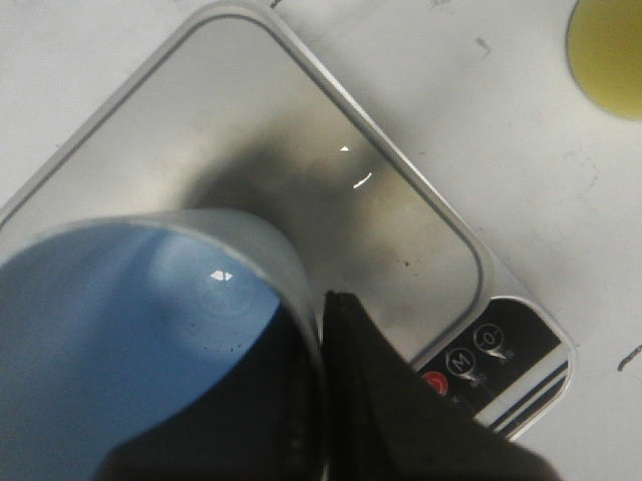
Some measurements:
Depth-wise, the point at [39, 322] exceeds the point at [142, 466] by 7.5 centimetres.
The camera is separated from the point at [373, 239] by 17.3 centimetres.
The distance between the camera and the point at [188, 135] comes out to 17.0 centimetres.
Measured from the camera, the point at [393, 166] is 17.0 centimetres away.
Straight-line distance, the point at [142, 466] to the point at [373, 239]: 12.5 centimetres.
